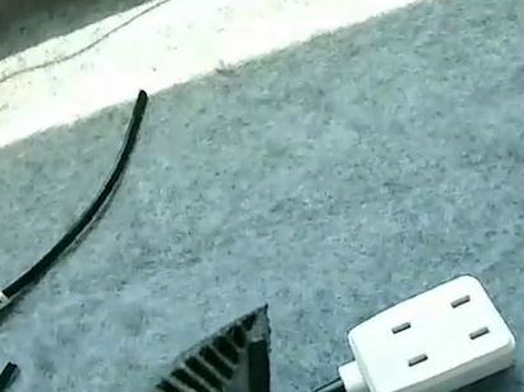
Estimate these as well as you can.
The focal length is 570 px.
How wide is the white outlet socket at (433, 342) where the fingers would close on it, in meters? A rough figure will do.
~0.03 m
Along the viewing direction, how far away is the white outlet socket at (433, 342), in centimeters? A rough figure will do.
~19 cm
